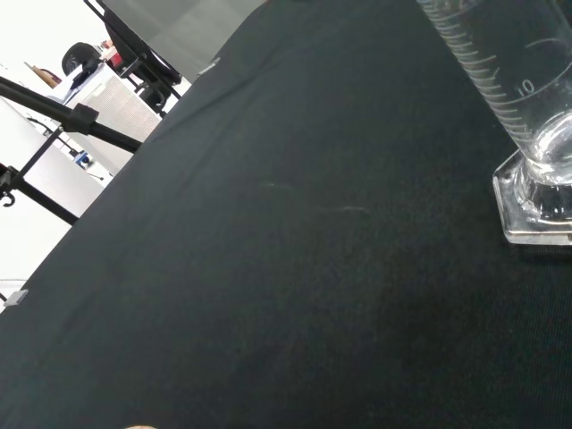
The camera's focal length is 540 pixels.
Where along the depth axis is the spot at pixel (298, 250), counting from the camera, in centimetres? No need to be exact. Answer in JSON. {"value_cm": 26}
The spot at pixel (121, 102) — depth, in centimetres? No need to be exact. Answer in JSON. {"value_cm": 251}
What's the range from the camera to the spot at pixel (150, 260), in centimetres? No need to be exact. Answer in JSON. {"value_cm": 38}
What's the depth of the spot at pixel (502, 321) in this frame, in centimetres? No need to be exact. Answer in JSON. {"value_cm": 15}
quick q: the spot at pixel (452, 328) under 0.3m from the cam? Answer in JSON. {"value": true}
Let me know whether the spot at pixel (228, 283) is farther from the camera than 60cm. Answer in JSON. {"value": false}
